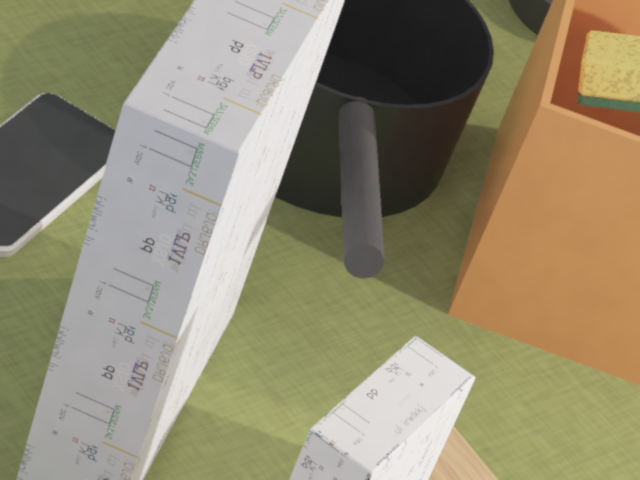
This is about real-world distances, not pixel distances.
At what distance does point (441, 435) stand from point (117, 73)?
454 millimetres

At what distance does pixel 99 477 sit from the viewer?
3.811 feet

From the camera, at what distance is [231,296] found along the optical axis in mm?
1278

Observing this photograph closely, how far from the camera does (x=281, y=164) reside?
123.5cm

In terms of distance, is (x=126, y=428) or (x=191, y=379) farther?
(x=191, y=379)

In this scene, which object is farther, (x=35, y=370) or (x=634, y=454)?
(x=634, y=454)

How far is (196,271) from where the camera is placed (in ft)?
3.478

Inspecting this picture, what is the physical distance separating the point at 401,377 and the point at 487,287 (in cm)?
29.2

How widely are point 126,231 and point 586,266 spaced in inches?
14.93

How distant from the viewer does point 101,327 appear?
109.9cm

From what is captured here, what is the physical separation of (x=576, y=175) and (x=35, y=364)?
0.326m

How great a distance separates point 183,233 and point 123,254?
0.036 meters

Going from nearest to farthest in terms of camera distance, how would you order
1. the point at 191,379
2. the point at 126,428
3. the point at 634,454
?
1. the point at 126,428
2. the point at 191,379
3. the point at 634,454

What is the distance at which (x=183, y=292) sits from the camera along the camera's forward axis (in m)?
1.070

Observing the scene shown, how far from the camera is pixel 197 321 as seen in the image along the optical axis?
1149 millimetres

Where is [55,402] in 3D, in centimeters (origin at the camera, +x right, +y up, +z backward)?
(-13.3, -8.1, -113.9)

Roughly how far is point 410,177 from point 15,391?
1.021 ft

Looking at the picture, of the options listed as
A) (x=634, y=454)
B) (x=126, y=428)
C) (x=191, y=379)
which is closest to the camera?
(x=126, y=428)

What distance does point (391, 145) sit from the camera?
4.570ft

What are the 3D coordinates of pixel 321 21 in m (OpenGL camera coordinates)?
(0.001, 0.108, -1.119)

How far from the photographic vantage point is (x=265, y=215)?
1271mm

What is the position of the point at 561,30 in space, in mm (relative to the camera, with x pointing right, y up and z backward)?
(143, 124, -1343)

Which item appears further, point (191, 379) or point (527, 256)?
point (527, 256)
